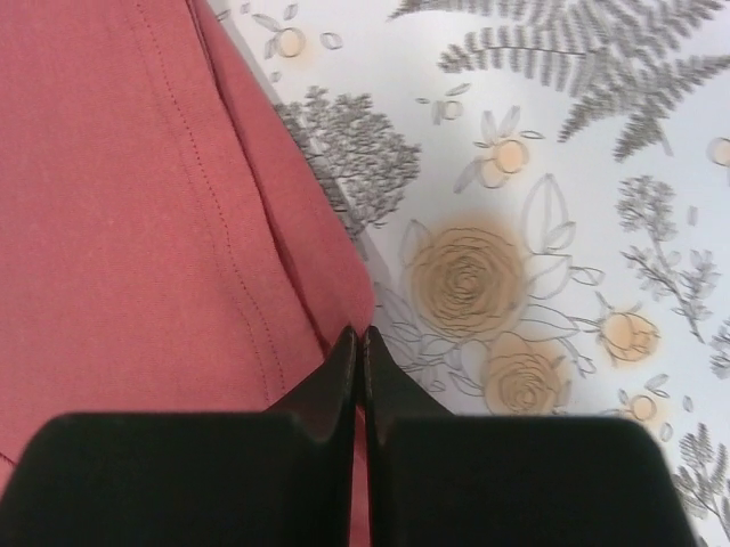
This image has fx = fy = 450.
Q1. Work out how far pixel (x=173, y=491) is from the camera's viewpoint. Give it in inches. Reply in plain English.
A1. That's 1.2 in.

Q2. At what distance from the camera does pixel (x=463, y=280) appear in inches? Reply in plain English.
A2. 6.0 in.

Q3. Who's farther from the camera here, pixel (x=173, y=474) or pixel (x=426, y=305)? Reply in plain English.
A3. The more distant is pixel (x=426, y=305).

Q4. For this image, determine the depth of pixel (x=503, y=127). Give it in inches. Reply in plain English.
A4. Estimated at 5.7 in.

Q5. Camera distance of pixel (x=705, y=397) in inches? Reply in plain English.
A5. Roughly 5.9 in.

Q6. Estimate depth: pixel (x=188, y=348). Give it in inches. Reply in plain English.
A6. I'd say 6.0 in.

